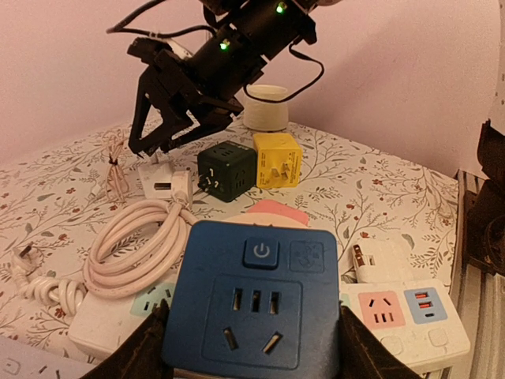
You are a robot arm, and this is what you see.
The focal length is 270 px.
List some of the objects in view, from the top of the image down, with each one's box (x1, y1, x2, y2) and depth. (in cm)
1. yellow cube adapter: [253, 133, 302, 188]; 34.5 cm
2. coiled white cable: [83, 200, 197, 298]; 19.4 cm
3. white plug adapter: [350, 238, 415, 283]; 23.3 cm
4. white coiled cord: [11, 247, 87, 316]; 17.2 cm
5. white power strip: [68, 271, 178, 360]; 15.0 cm
6. white power strip: [340, 280, 470, 374]; 15.6 cm

